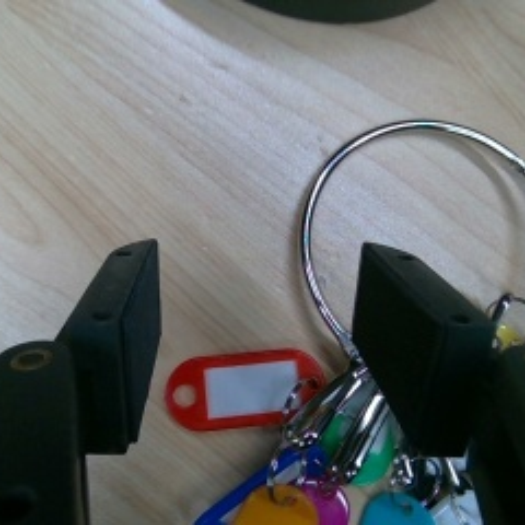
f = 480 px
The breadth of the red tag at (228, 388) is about 0.8 inches.
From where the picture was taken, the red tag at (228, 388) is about 5.6 inches away.
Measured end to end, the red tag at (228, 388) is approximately 1.9 inches.
